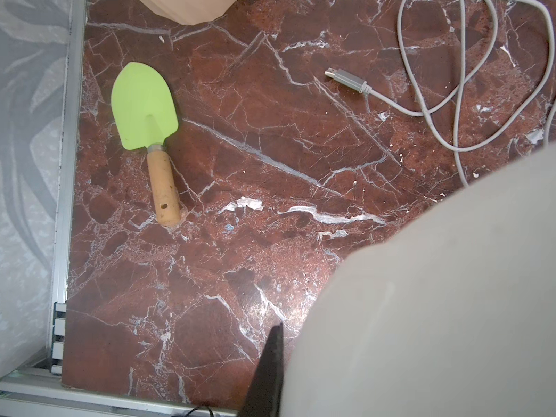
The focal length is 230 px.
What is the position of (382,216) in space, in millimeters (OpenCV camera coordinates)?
(124, 9, 266)

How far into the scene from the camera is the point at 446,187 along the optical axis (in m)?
0.257

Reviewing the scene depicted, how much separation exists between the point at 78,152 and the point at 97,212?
0.074 metres

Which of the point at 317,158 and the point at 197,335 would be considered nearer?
the point at 317,158

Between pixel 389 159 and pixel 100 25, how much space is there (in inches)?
15.15

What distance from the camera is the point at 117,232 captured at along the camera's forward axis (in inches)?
12.05

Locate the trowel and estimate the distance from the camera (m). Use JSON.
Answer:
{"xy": [148, 134], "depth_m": 0.290}

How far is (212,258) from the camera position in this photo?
29.2 centimetres

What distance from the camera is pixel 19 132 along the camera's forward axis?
0.322 metres

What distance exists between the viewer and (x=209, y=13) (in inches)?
10.72

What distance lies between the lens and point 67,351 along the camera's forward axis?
0.316 m

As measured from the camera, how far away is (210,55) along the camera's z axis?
28.9cm

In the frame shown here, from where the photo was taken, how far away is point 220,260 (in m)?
0.291

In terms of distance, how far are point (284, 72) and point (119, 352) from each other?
38.1cm

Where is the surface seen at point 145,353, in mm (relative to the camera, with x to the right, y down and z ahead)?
(-163, 168, 304)

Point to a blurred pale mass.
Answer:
[467, 281]

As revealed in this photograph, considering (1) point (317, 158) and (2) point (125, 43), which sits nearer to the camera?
(1) point (317, 158)

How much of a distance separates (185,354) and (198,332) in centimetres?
3.1

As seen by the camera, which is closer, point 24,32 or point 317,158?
point 317,158
